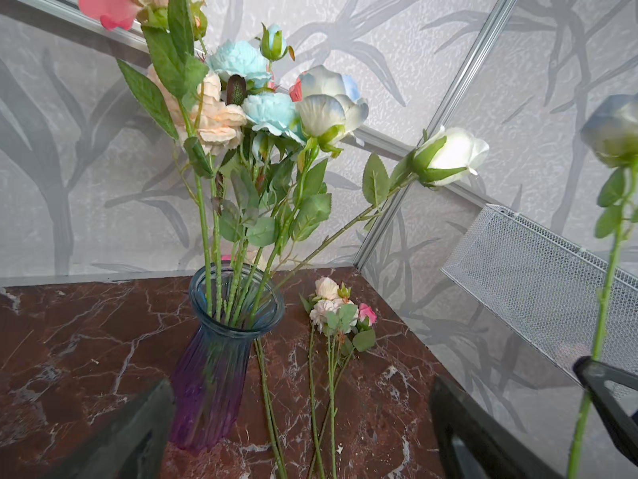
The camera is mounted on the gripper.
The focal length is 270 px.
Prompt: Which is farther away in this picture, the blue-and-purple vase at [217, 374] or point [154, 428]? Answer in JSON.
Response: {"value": "blue-and-purple vase at [217, 374]"}

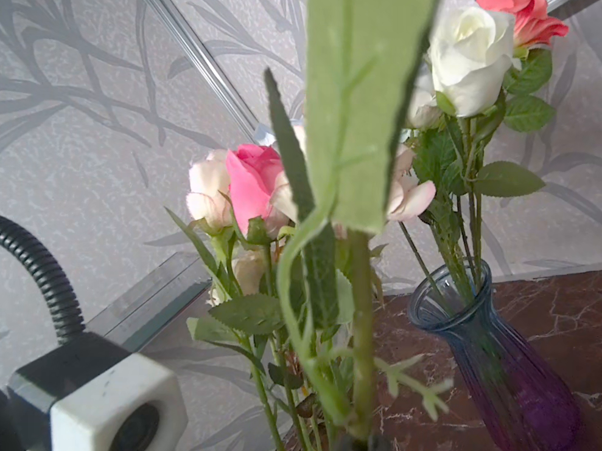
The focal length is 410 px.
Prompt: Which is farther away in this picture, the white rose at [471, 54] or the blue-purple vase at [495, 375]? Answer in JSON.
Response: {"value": "blue-purple vase"}

